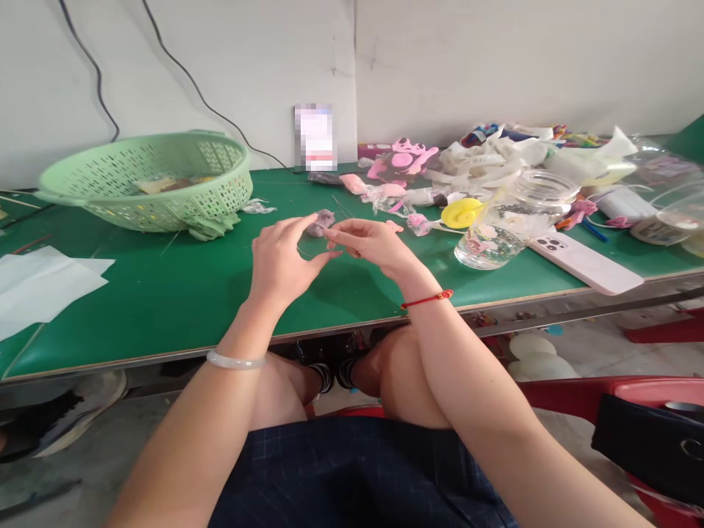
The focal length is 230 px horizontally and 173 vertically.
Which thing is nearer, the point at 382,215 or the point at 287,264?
the point at 287,264

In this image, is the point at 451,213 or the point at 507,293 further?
the point at 451,213

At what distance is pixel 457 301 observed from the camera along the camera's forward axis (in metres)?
0.32

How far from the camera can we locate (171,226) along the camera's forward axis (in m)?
0.39

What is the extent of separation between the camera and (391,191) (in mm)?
496

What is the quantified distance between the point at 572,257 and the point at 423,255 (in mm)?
228

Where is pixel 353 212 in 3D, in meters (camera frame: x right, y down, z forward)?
(0.003, -0.134, 0.458)

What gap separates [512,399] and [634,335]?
1.41 metres

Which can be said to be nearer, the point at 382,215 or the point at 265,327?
the point at 265,327

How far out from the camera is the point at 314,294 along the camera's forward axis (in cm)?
31.9

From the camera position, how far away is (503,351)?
969 mm

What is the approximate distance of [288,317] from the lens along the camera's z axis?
1.014 feet

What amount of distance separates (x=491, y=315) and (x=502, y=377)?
3.323 feet

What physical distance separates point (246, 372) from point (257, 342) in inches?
1.44

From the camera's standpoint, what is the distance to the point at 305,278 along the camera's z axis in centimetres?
27.1

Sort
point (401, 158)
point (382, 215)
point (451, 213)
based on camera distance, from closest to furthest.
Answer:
point (451, 213) < point (382, 215) < point (401, 158)

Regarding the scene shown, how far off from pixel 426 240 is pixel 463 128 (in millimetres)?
573

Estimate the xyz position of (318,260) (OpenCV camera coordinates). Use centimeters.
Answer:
(-4.1, -0.5, 28.9)

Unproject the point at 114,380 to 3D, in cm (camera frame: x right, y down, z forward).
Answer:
(-66.3, 43.0, 64.6)

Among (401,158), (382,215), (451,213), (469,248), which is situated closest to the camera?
(469,248)

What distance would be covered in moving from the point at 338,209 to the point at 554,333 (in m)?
1.18

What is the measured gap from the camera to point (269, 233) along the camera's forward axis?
0.863 ft

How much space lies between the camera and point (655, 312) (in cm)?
110.1
